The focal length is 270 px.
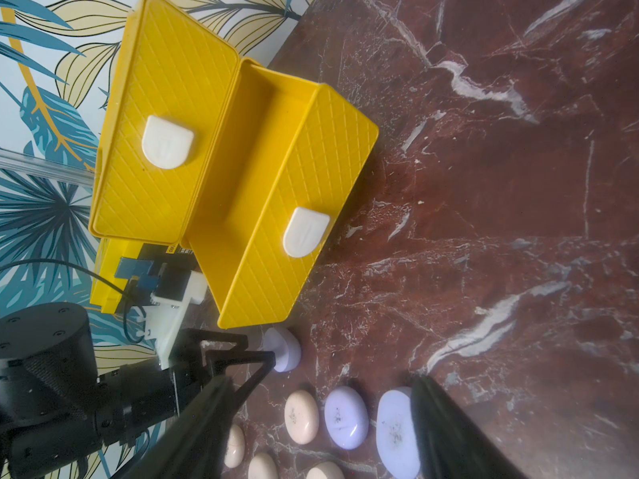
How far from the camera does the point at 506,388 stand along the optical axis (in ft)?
0.63

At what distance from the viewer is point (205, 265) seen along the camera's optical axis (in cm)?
27.0

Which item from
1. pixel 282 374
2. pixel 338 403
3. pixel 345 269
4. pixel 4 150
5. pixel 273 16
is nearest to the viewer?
pixel 338 403

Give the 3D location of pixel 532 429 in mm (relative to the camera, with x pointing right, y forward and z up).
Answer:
(140, 178, -116)

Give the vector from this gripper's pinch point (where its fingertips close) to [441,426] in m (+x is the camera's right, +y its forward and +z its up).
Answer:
(0.033, -0.022, 0.002)

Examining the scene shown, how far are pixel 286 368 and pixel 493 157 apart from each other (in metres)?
0.30

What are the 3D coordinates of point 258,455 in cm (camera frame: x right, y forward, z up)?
(-8.0, 35.8, -26.5)

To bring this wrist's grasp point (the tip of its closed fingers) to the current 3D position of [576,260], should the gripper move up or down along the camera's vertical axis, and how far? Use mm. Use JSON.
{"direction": "up", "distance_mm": 37}

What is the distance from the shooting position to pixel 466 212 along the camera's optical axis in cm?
22.6

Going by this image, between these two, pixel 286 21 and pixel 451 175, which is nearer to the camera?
pixel 451 175

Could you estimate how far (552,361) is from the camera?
0.18m

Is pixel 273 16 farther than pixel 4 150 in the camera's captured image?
No

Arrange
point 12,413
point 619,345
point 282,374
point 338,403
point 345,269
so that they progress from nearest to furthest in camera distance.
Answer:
point 619,345 < point 12,413 < point 338,403 < point 345,269 < point 282,374

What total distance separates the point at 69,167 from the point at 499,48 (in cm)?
98.6

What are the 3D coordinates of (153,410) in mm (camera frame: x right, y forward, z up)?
(-153, 250, -146)

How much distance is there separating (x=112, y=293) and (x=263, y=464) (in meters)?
0.49

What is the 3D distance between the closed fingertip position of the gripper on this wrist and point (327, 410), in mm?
214

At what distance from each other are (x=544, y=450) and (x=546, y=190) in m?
0.16

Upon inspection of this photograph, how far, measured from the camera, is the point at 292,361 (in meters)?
0.33

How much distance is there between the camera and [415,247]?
0.838 ft

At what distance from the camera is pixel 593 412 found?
6.29 inches

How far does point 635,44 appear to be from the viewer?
16.7 cm

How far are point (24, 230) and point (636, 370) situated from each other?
102.8cm

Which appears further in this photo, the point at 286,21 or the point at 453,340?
the point at 286,21

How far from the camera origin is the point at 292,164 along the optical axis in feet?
0.59

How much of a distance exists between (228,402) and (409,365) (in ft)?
0.64

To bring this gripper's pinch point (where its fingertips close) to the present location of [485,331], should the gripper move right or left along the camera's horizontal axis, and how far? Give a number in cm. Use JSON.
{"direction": "right", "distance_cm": 12.5}
